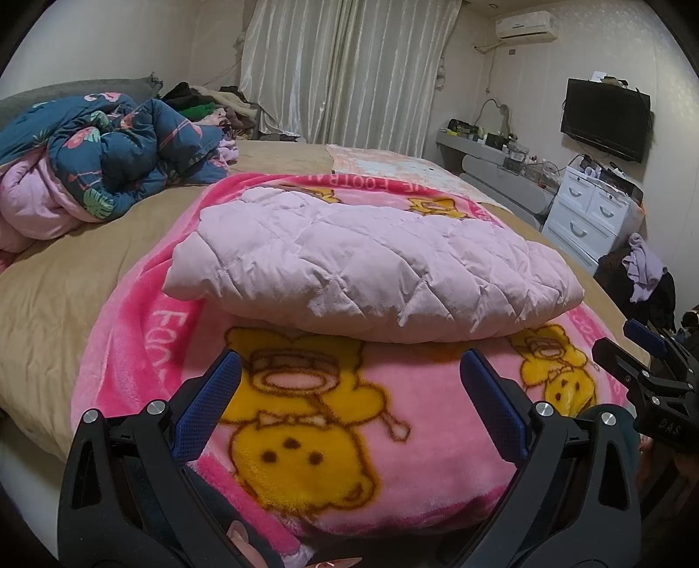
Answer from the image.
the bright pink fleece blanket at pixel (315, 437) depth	215 mm
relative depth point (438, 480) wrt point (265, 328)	-114 mm
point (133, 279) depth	314 mm
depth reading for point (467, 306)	284 mm
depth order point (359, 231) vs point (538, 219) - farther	point (538, 219)
